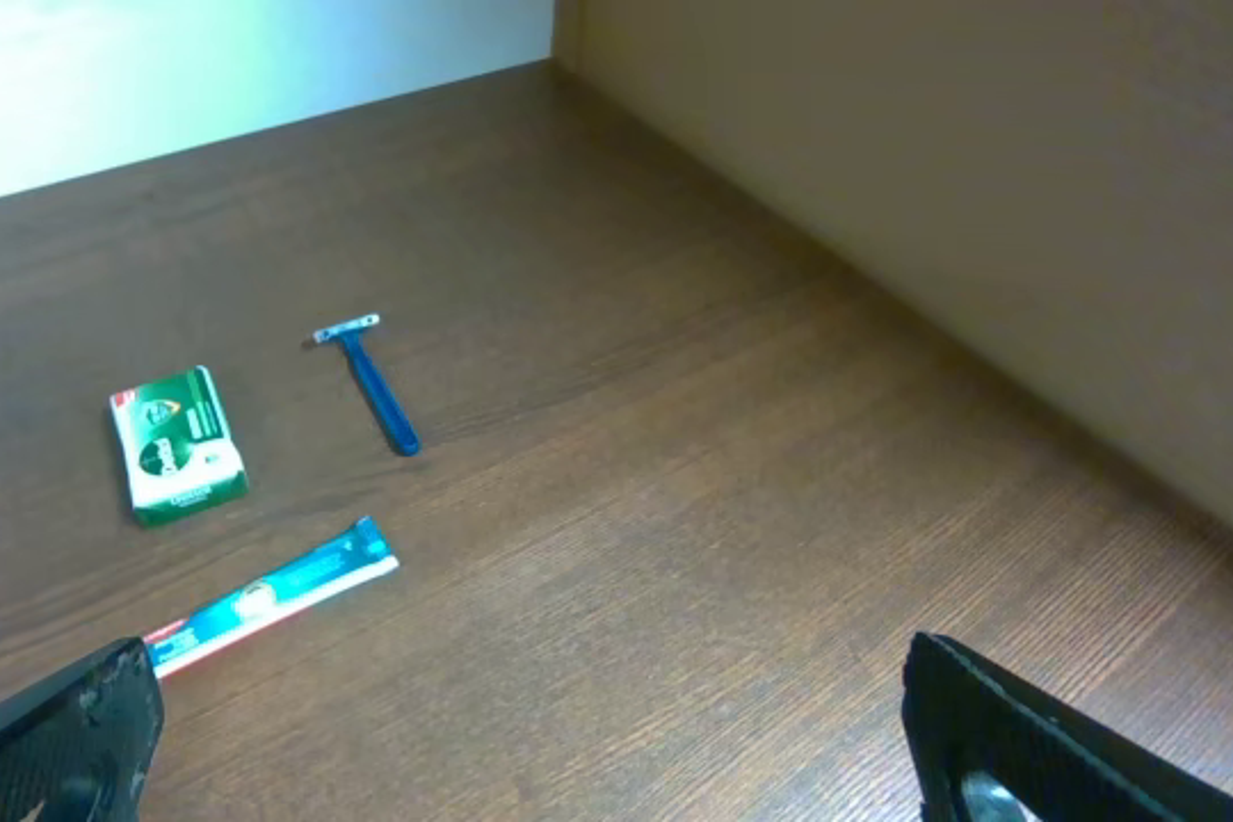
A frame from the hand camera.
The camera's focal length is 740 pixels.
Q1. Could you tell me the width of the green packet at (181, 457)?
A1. Close to 5.5 cm.

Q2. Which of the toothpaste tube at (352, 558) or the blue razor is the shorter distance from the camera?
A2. That would be the toothpaste tube.

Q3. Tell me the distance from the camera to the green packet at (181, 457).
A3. That's 39.9 cm.

